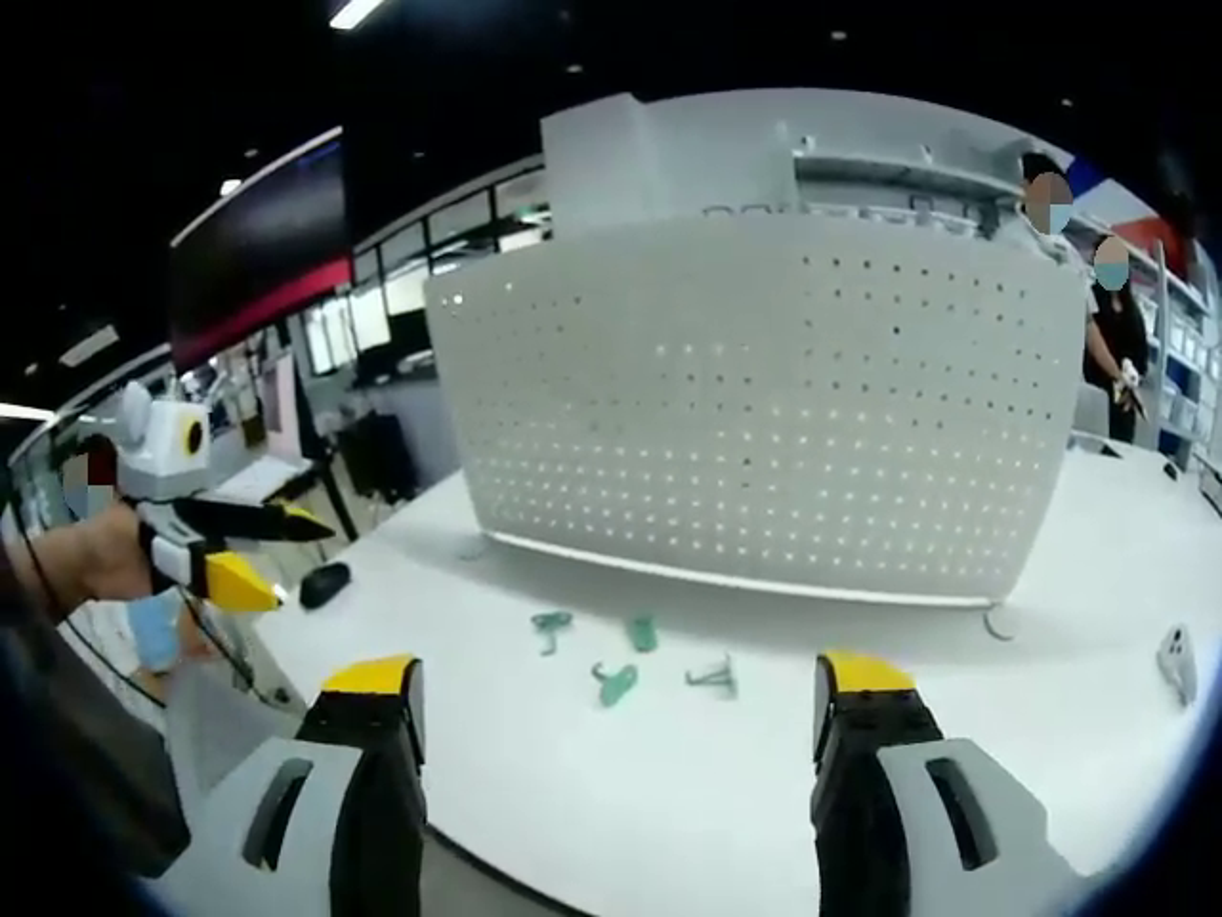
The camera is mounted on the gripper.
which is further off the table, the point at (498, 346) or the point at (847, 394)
Of the point at (498, 346) and the point at (847, 394), the point at (498, 346) is higher.
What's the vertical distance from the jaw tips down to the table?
The tool tip's height over the table is 8.2 inches.
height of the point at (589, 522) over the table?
Measured up from the table, the point at (589, 522) is at 2.3 inches.
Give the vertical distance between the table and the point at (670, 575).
The point at (670, 575) is 0.0 inches above the table.
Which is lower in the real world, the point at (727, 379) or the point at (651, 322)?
Of the point at (727, 379) and the point at (651, 322), the point at (727, 379) is lower.
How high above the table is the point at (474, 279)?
Relative to the table, the height of the point at (474, 279) is 13.8 inches.
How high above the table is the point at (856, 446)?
Relative to the table, the height of the point at (856, 446) is 6.9 inches.
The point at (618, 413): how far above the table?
Measured up from the table, the point at (618, 413) is at 7.6 inches.
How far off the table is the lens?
The camera is 12.3 inches above the table.
